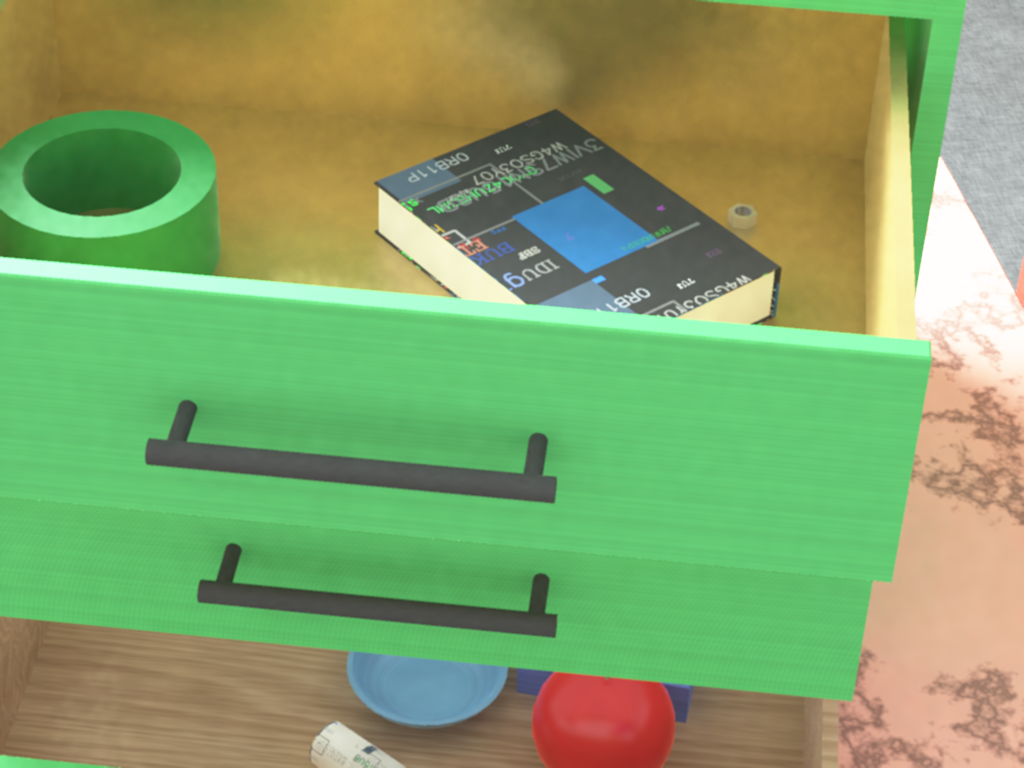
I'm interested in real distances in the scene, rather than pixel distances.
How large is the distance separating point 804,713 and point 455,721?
19.8 cm

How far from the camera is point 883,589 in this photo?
1433mm

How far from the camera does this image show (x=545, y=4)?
4.003ft

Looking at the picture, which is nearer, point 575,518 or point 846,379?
point 846,379

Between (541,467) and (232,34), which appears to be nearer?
(541,467)

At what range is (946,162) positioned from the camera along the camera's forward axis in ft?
10.49

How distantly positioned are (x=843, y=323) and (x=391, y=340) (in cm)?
28.3

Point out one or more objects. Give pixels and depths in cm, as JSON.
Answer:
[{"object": "nut", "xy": [742, 216], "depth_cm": 120.2}, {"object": "book", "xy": [569, 230], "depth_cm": 114.7}]

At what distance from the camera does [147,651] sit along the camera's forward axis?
135.1 centimetres

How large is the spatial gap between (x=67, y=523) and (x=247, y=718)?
22.9cm

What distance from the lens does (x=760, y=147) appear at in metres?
1.26

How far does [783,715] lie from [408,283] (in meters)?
0.35

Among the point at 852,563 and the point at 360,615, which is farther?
the point at 360,615

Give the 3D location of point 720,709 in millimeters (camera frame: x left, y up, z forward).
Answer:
(-117, -182, 1329)

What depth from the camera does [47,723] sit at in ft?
4.29

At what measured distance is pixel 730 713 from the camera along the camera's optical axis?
1.33m

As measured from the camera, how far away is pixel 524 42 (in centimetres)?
123.6

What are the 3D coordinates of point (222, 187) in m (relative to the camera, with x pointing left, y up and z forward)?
(0.149, 0.101, 1.221)
